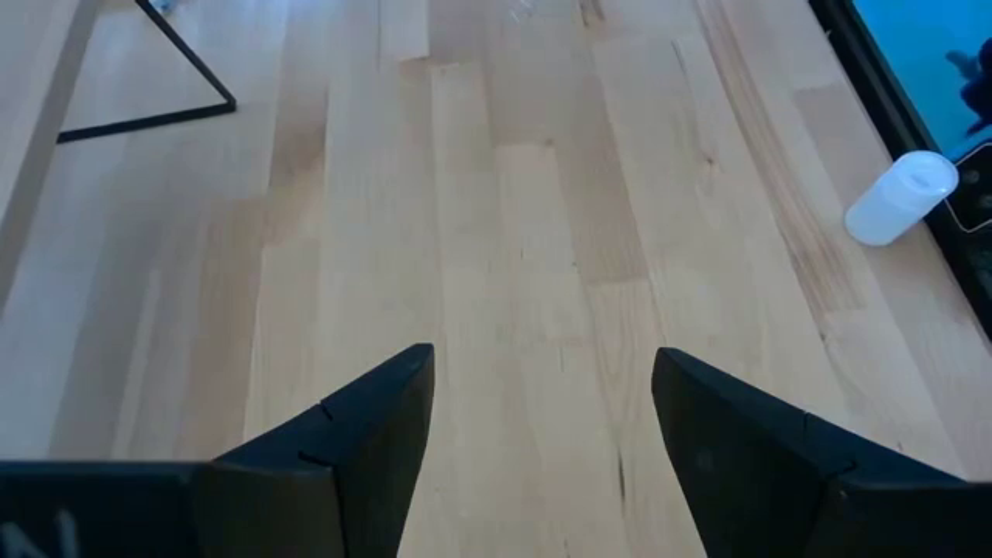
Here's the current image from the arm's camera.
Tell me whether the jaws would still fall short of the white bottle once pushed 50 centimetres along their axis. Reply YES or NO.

NO

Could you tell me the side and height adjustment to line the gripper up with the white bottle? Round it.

22 centimetres to the right; 0 centimetres up

